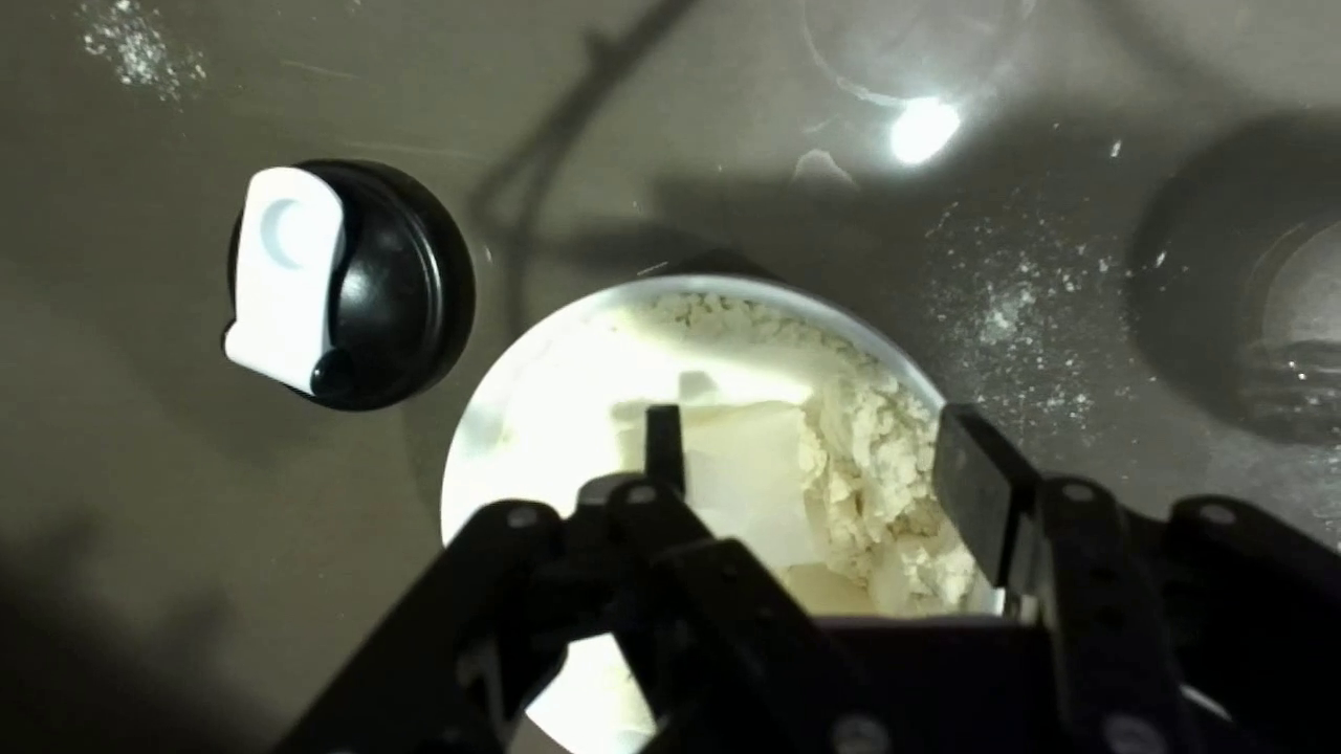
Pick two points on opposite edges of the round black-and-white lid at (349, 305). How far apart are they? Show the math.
True size ≈ 9.1 cm
Endpoints: (341, 410), (361, 162)
Size in the image = √((361 − 341)² + (410 − 162)²) = 249 px
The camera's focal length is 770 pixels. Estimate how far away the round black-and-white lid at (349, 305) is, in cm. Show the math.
Depth = focal length × true size ÷ size in the image = 770 × 9.1 ÷ 249 = 28.1 cm
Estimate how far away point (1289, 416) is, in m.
0.238
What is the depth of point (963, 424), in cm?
15.3
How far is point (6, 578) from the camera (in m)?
0.390
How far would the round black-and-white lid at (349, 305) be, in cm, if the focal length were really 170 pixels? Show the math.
Depth = focal length × true size ÷ size in the image = 170 × 9.1 ÷ 249 = 6.2 cm
